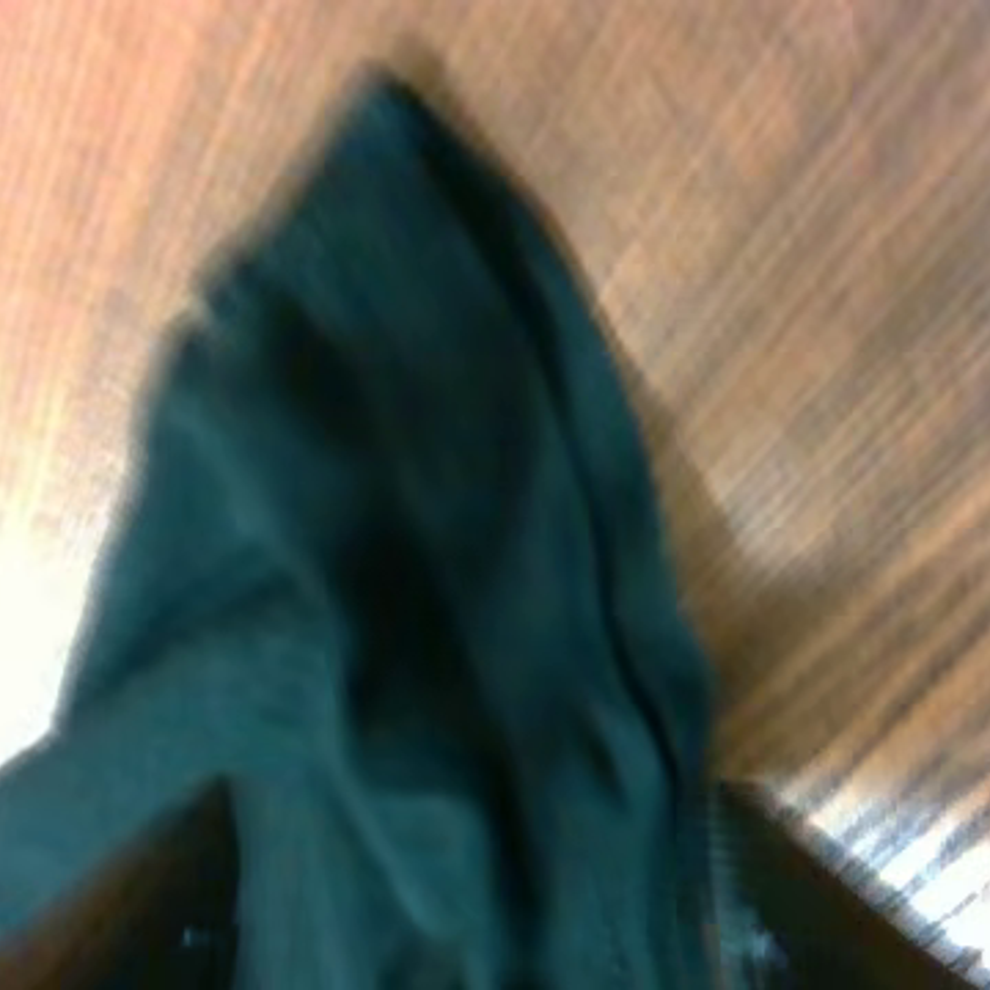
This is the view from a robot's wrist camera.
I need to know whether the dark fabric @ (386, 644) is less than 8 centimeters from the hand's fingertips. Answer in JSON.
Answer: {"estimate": true}
